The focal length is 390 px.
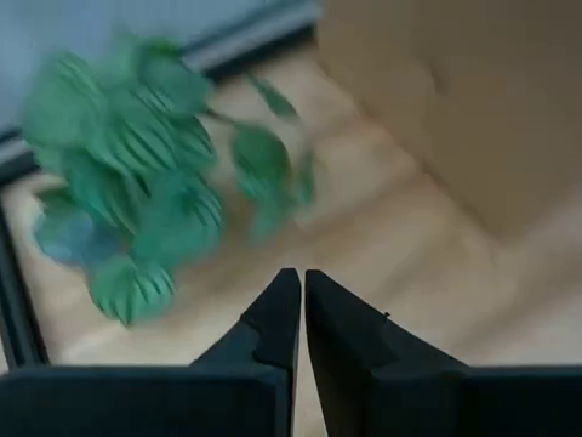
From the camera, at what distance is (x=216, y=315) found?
0.312 m

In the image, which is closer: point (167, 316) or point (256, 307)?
point (256, 307)

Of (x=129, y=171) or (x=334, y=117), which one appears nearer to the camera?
(x=129, y=171)

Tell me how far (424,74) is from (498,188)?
100mm

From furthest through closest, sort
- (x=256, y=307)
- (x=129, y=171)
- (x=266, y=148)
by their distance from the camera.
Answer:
(x=266, y=148) → (x=129, y=171) → (x=256, y=307)

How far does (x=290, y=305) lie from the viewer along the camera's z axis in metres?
0.080

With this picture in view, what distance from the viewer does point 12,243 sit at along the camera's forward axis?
1.115 feet

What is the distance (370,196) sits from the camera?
0.351 m

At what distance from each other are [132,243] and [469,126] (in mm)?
247

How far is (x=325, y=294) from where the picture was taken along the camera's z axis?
0.285 ft

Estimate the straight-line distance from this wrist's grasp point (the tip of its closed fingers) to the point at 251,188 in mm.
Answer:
190

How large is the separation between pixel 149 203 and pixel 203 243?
0.044 meters

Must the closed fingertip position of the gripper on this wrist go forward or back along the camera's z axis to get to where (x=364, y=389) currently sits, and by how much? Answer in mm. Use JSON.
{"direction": "back", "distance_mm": 50}

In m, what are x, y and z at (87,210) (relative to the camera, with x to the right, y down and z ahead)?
(-0.138, -0.005, 0.258)

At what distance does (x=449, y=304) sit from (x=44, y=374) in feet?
1.043

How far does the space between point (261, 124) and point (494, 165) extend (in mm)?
206

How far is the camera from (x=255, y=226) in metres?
0.333

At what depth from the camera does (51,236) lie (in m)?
0.273

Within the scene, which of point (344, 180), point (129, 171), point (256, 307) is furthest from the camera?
point (344, 180)

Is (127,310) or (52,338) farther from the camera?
(52,338)

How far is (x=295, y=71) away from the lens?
41.2 cm

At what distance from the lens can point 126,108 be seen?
0.230 m

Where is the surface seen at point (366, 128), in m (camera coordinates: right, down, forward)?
(0.072, -0.086, 0.380)

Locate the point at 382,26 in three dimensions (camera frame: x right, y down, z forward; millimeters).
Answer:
(69, -146, 302)

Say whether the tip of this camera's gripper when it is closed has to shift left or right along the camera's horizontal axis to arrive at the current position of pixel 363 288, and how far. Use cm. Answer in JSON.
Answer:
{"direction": "right", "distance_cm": 5.4}

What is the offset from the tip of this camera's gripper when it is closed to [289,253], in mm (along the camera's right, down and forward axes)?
(-6, 9, 222)

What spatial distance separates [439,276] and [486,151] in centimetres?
10.2
